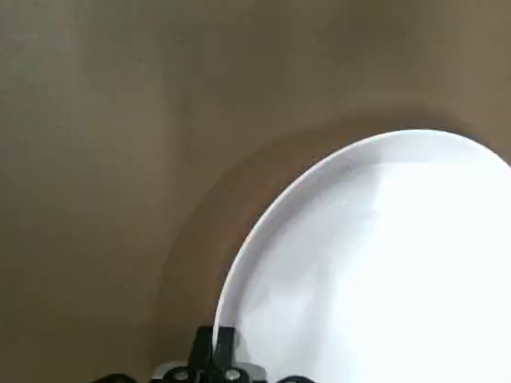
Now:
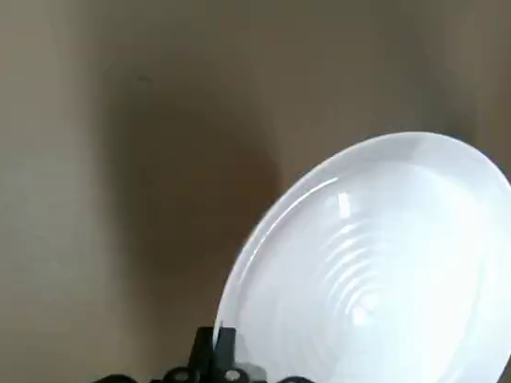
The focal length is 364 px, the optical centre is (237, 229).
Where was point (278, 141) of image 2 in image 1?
[14, 150]
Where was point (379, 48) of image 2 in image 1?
out of view
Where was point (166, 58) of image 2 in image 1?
out of view
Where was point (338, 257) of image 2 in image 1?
moved
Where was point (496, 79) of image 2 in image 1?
[425, 19]
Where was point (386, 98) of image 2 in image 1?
[230, 54]
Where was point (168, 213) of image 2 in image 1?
out of view
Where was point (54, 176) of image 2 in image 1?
out of view
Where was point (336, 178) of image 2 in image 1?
moved
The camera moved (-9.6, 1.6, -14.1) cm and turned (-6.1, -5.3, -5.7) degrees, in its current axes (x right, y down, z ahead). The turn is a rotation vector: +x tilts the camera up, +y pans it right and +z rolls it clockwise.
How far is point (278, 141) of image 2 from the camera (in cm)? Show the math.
Match in image 1: (14, 150)
Lens distortion: small
With the camera's turn undone = (14, 150) rotated by (6.1, 5.3, 5.7) degrees = (62, 93)
Disparity in x = 62 - 278 = -216 px
Pixels from centre = 62 - 237 = -175 px
Depth = (focal length * move right - pixels from centre * move ahead) / disparity = (364 * (-9.6) - (-175) * (-14.1)) / (-216) = (-3494.4 - 2467.5) / (-216) = -5961.9 / (-216) = 27.6 cm
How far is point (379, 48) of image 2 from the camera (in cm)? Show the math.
Match in image 1: out of view, so can't triangulate
Estimated depth ~ 26.3 cm
